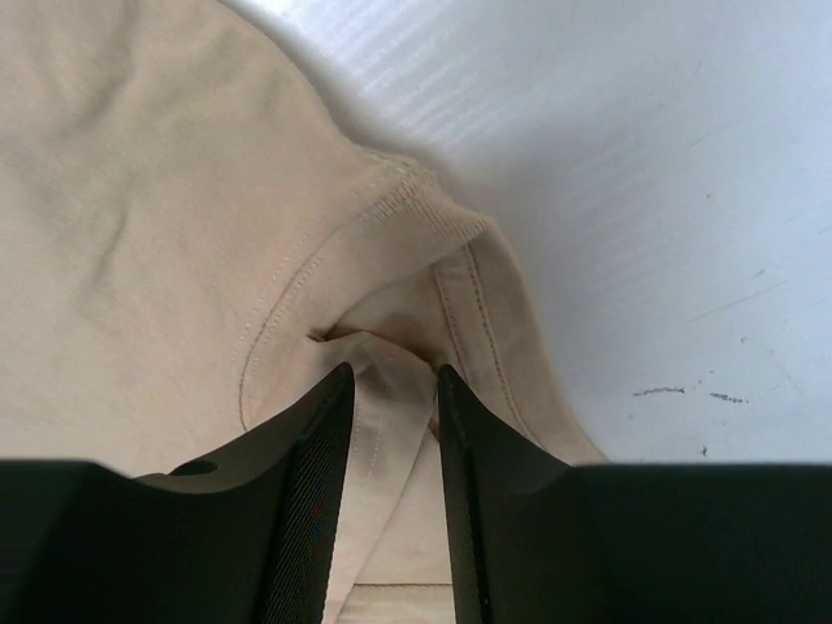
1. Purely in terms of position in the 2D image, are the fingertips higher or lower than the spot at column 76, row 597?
Higher.
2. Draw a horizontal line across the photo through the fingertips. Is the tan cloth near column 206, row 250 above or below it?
Above.
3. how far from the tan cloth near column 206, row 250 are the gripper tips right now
Approximately 0.06m.
